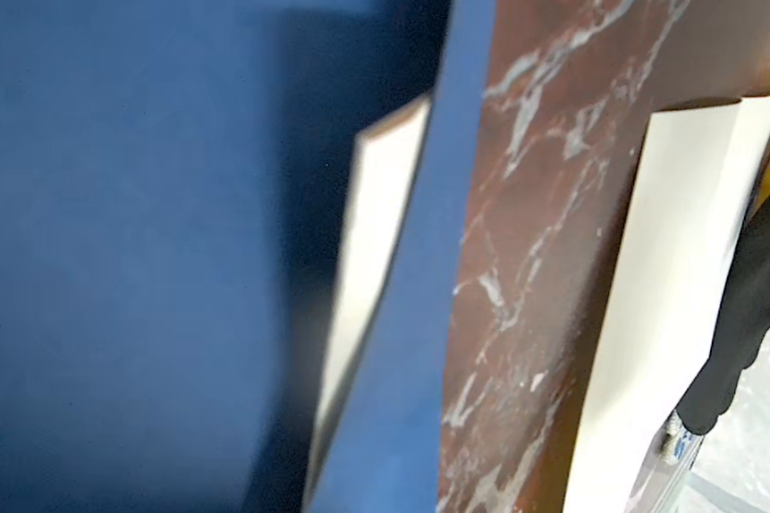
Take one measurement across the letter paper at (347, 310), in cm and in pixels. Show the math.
Actual size ≈ 4.4 cm
Edges: (310, 459), (397, 110)
Size in the image = √((397 − 310)² + (459 − 110)²) = 360 px
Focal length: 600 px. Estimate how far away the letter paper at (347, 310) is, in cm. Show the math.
Depth = focal length × actual size / size in the image = 600 × 4.4 / 360 = 7.3 cm
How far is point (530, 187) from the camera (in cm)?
10.6
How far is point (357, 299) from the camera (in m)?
0.07
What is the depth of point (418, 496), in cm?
10.9
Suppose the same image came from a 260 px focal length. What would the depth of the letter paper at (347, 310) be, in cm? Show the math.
Depth = focal length × actual size / size in the image = 260 × 4.4 / 360 = 3.2 cm
